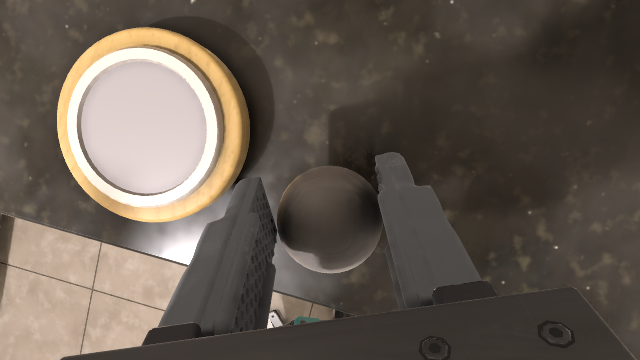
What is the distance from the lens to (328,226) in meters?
0.143

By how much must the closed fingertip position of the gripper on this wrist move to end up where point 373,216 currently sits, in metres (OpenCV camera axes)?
(0.020, 0.008, -0.006)

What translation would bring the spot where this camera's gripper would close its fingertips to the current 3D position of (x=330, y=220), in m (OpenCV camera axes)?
(0.003, 0.009, -0.011)

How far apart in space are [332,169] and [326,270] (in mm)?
42

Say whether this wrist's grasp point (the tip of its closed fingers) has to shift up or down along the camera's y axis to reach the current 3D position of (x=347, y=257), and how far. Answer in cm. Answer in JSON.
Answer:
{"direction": "down", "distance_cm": 2.4}

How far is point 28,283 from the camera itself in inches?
48.75

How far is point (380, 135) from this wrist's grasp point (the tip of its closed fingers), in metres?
0.069

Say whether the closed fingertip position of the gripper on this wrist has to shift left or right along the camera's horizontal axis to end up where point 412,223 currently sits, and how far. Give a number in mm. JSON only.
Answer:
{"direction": "right", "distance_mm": 24}

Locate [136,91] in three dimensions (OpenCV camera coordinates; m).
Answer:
(-0.092, -0.044, 0.185)

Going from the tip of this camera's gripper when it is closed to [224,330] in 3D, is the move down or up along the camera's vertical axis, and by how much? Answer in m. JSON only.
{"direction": "down", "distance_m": 0.028}

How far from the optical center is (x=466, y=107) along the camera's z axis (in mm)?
200

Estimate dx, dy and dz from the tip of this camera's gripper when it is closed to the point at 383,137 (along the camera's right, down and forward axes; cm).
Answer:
(3.4, -3.0, 5.2)

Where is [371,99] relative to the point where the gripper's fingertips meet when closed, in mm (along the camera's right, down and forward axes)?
(27, -50, 50)

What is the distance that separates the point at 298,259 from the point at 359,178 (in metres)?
0.042

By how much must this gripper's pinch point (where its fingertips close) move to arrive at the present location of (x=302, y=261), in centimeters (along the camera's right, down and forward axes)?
(-0.9, 2.7, -0.1)

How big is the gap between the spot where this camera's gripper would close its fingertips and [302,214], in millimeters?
14

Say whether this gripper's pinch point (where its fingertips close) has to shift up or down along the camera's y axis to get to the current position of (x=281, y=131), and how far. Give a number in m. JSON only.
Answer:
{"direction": "up", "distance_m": 0.034}

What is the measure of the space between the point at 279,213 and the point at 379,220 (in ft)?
0.136

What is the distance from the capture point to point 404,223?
10.3 centimetres

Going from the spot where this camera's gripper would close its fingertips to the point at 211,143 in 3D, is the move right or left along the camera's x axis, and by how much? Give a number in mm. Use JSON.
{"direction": "left", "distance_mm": 55}
